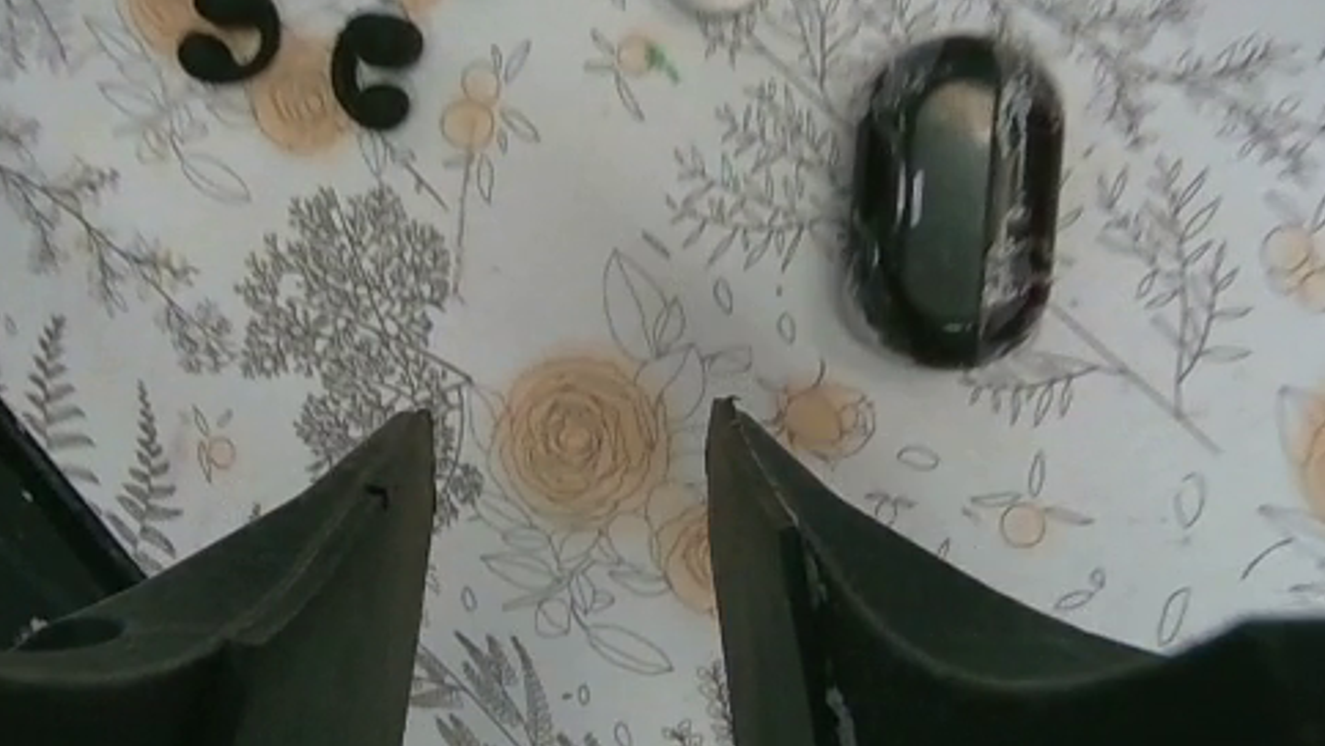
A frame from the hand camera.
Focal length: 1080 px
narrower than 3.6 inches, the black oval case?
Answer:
Yes
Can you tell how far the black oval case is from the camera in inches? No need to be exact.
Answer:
8 inches
